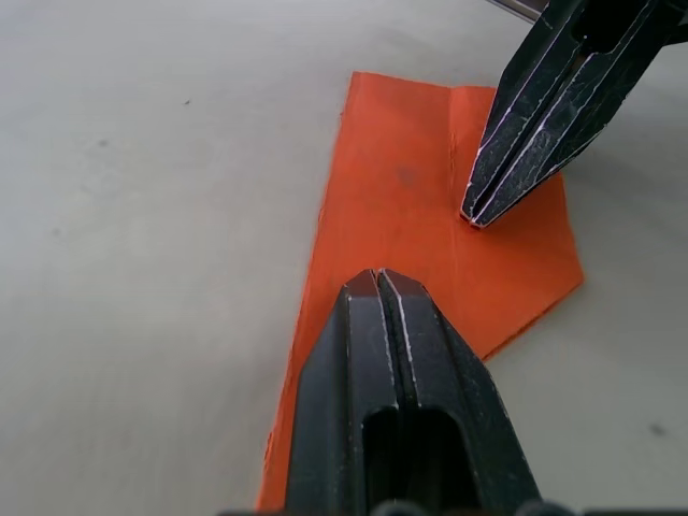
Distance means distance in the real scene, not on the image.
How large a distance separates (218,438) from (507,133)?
102mm

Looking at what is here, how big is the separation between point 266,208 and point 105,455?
0.070 metres

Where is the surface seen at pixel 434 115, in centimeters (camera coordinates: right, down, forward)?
(3.2, -4.8, 14.5)

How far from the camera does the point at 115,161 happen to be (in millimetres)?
127

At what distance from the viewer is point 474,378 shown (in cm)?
6.2

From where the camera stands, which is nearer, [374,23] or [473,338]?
[473,338]

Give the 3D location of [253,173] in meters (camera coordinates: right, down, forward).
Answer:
(-0.027, -0.025, 0.128)

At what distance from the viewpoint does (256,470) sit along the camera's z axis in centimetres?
8.0

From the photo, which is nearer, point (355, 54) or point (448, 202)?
point (448, 202)

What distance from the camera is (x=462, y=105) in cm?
15.1

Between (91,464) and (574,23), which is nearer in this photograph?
(91,464)

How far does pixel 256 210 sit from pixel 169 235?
2.4 cm

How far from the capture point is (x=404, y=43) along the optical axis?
0.184m

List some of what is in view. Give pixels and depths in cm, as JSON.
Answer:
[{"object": "paper", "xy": [398, 205], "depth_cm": 12.0}]

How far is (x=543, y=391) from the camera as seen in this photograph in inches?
3.73

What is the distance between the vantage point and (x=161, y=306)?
10.0 centimetres

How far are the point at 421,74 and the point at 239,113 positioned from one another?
0.075m

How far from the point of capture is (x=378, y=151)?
0.436 feet
